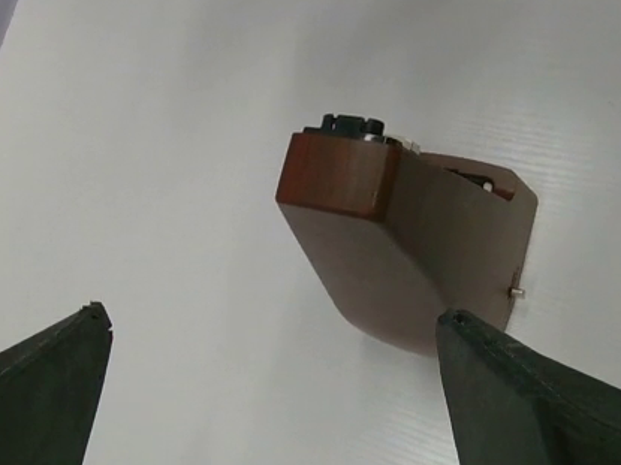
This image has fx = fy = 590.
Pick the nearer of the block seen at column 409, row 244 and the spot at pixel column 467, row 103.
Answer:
The block seen at column 409, row 244 is nearer.
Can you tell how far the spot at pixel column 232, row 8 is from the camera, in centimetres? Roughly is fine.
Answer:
That's 47cm.
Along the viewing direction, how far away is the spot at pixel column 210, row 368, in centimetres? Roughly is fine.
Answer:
Somewhere near 41cm.
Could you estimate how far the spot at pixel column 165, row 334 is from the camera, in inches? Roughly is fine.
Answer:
17in.
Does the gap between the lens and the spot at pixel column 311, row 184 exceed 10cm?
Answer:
Yes.
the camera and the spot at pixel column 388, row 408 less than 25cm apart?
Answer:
No.
